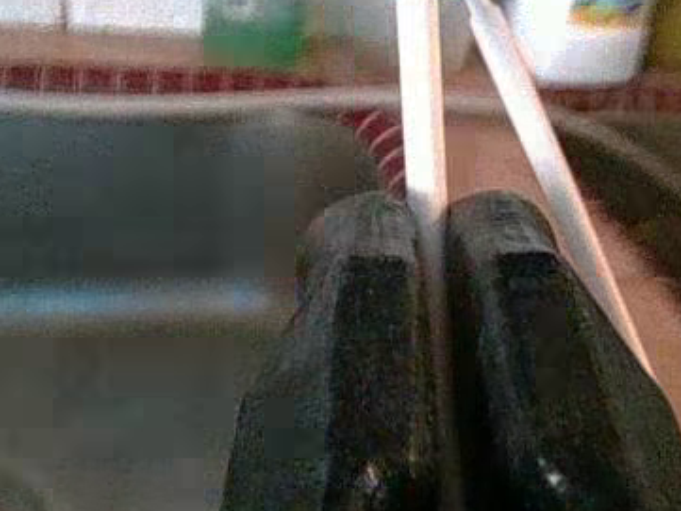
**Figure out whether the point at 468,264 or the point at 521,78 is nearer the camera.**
the point at 468,264

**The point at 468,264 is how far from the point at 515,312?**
Somewhere around 1 cm.

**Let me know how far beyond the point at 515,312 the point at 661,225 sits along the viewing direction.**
39 cm farther.

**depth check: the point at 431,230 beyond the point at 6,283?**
Nope.

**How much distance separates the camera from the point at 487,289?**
Approximately 7 cm.

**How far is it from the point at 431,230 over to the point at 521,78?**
They're about 5 cm apart.

